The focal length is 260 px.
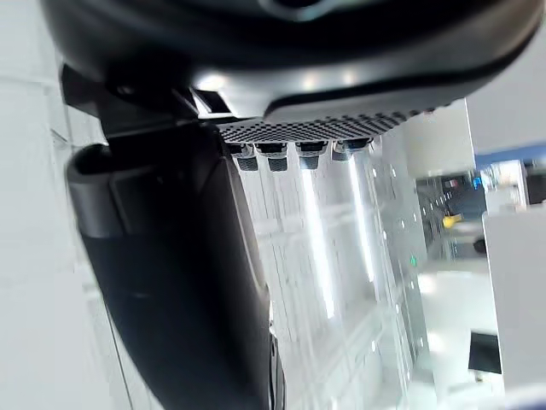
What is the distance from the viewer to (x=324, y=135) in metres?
0.096

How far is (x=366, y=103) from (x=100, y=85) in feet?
0.194

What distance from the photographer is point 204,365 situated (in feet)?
0.190

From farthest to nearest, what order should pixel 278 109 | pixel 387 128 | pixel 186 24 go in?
pixel 387 128 > pixel 278 109 > pixel 186 24

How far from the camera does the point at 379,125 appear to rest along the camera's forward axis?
0.280ft

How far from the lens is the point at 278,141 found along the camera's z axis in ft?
0.338

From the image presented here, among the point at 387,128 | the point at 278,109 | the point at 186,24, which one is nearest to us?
the point at 186,24

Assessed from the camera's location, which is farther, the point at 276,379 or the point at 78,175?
the point at 276,379

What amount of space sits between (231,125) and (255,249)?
3.8cm

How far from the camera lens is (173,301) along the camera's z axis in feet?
0.176

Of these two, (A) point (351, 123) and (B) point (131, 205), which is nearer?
(B) point (131, 205)

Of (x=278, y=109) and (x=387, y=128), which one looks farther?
(x=387, y=128)

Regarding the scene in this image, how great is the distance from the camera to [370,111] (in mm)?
72

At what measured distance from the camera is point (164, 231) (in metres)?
0.050

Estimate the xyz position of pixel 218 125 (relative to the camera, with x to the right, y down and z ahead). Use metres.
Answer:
(-0.017, -0.024, 0.074)

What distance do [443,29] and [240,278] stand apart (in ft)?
0.213

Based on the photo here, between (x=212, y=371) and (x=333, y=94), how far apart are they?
69 millimetres

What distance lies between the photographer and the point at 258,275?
0.075m

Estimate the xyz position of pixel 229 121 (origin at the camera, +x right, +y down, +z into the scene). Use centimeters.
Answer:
(-1.4, -2.5, 7.3)

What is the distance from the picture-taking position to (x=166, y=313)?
5.4 centimetres

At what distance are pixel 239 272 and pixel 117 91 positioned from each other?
0.044 meters

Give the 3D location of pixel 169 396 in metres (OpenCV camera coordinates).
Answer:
(-0.026, 0.045, 0.062)
